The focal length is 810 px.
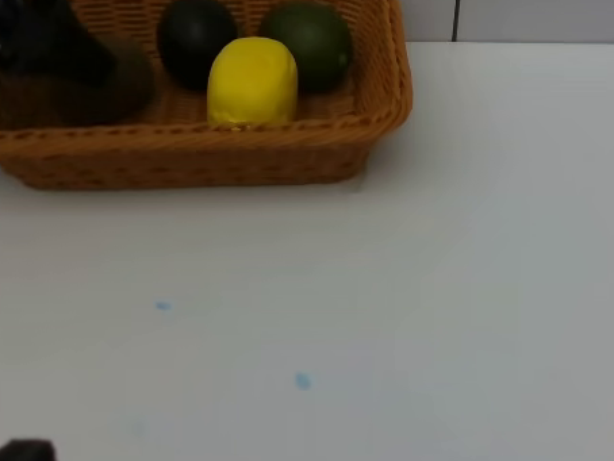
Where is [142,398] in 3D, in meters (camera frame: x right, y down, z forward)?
(-0.087, 0.089, 0.434)

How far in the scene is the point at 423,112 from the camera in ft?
1.974

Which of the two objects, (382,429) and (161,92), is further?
(161,92)

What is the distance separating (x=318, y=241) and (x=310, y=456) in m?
0.152

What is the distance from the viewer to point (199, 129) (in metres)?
0.495

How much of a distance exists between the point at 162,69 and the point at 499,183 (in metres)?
0.272

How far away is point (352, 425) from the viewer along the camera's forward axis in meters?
0.414

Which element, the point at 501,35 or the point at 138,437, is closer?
the point at 138,437

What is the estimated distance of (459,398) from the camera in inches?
16.65

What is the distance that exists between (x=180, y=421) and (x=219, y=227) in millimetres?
143

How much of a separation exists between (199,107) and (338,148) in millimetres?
153

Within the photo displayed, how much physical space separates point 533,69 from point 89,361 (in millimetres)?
399

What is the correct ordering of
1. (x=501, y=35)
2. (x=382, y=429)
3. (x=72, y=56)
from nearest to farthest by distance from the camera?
(x=382, y=429) → (x=72, y=56) → (x=501, y=35)

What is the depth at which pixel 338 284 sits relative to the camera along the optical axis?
48.5 centimetres

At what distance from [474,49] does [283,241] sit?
0.846 feet

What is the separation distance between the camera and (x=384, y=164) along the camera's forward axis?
562mm

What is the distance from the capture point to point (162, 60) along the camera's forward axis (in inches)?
23.83

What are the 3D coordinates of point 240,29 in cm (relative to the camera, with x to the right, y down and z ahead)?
(-5.1, -15.5, 64.1)

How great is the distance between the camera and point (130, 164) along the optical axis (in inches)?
20.34

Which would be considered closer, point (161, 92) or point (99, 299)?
point (99, 299)

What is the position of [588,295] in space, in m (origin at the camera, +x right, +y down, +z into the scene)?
(0.165, 0.038, 0.470)

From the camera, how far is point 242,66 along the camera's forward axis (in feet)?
1.735

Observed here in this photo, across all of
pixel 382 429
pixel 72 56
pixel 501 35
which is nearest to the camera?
pixel 382 429
